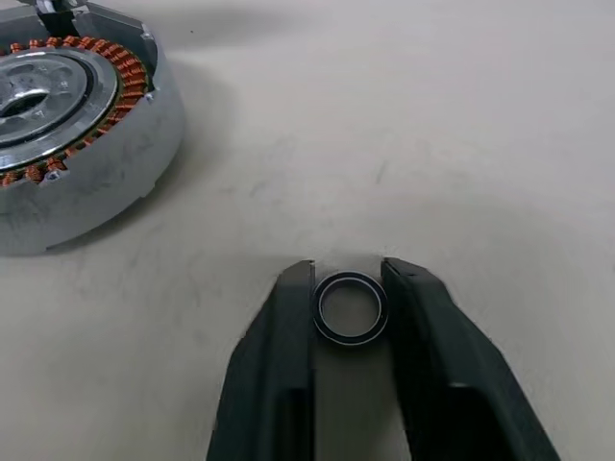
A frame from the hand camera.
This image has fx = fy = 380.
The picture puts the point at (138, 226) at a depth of 12 cm.
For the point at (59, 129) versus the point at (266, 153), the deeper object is the point at (266, 153).
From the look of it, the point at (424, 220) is 11 cm from the camera.
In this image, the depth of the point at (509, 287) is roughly 10 cm.
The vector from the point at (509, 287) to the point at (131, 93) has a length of 13 cm.
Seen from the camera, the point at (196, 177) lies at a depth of 13 cm.
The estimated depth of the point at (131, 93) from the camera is 12 cm.
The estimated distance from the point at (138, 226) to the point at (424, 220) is 9 cm.
